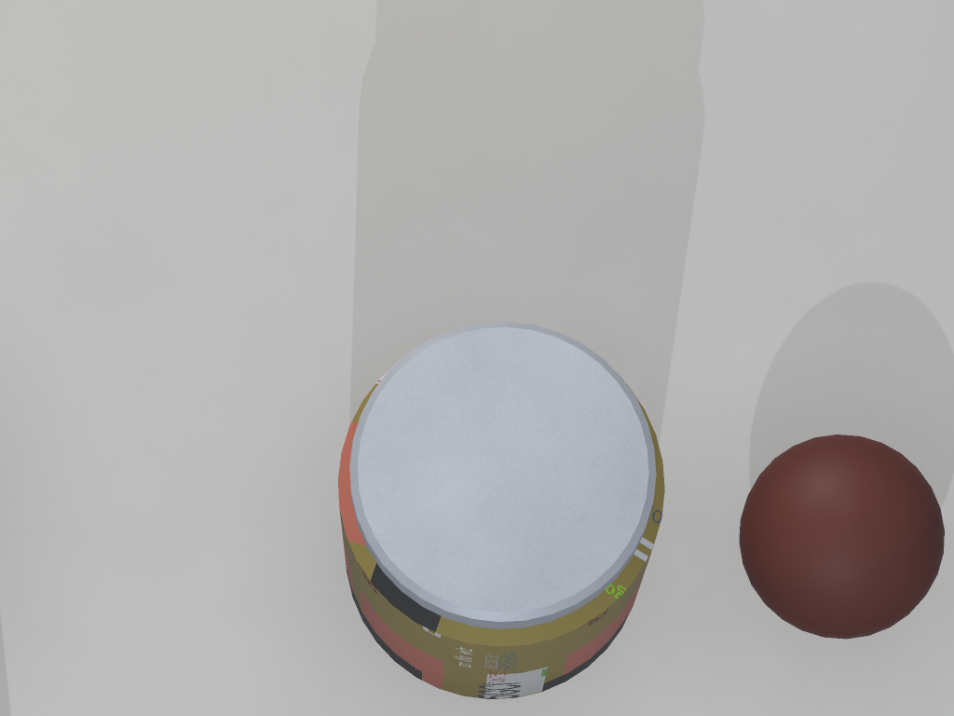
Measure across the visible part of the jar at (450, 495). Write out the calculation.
Actual size ~ 8.3 cm
Opposite edges: (340, 463), (650, 554)
Size in pixels = sqrt((650 - 340)**2 + (554 - 463)**2) = 323 px
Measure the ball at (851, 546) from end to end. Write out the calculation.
Actual size ~ 5.6 cm
Opposite edges: (769, 464), (913, 608)
Size in pixels = sqrt((913 - 769)**2 + (608 - 464)**2) = 204 px
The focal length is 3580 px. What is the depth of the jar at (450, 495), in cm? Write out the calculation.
Depth = focal length * actual size / size in pixels = 3580 * 8.3 / 323 = 92.0 cm
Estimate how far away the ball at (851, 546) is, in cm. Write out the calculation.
Depth = focal length * actual size / size in pixels = 3580 * 5.6 / 204 = 98.3 cm
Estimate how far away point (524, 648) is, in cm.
92.1
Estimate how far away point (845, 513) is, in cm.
96.9
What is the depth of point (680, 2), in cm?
106.3
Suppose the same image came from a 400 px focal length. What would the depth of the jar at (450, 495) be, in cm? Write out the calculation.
Depth = focal length * actual size / size in pixels = 400 * 8.3 / 323 = 10.3 cm
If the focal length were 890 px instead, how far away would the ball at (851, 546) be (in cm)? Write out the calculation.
Depth = focal length * actual size / size in pixels = 890 * 5.6 / 204 = 24.4 cm
